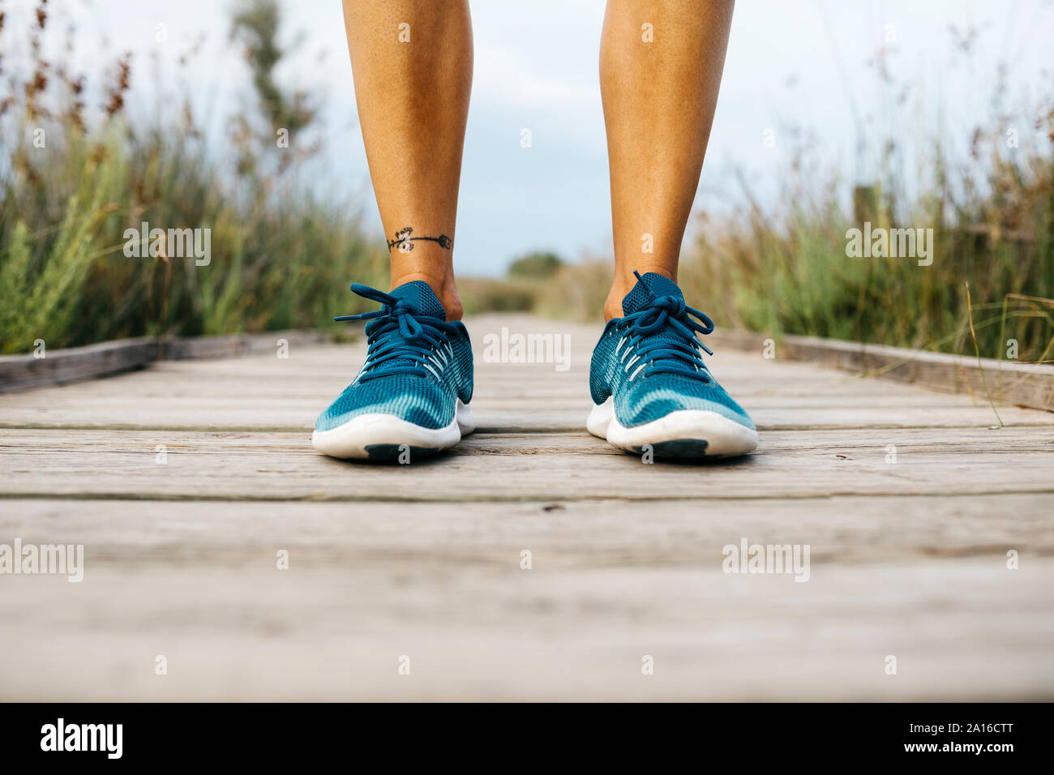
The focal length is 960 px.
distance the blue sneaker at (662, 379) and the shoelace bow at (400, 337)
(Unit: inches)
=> 8.0 in
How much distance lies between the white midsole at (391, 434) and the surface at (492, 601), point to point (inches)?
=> 8.5 in
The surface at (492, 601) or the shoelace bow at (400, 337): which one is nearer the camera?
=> The surface at (492, 601)
